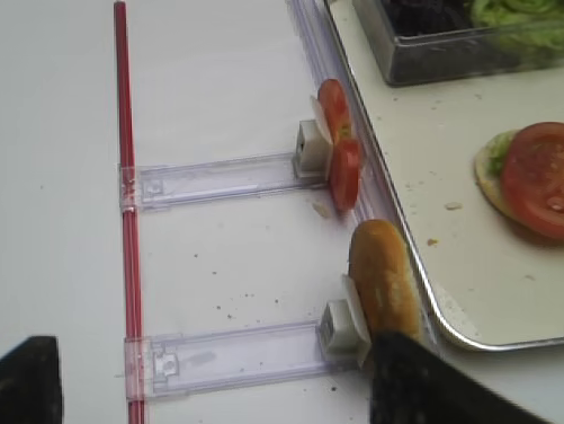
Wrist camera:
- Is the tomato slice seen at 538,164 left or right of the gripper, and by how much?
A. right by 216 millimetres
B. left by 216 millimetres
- A.
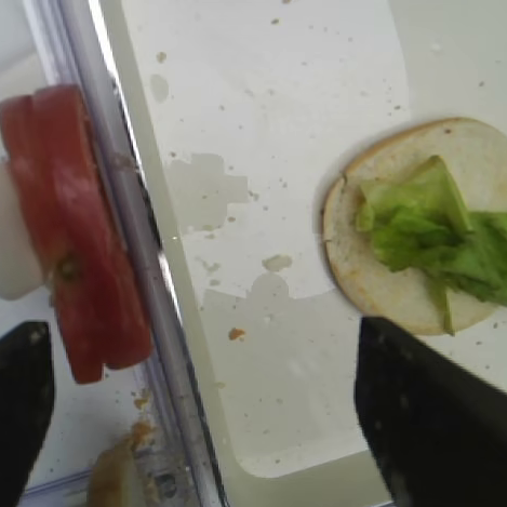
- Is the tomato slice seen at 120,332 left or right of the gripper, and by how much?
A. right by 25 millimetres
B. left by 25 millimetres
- B.
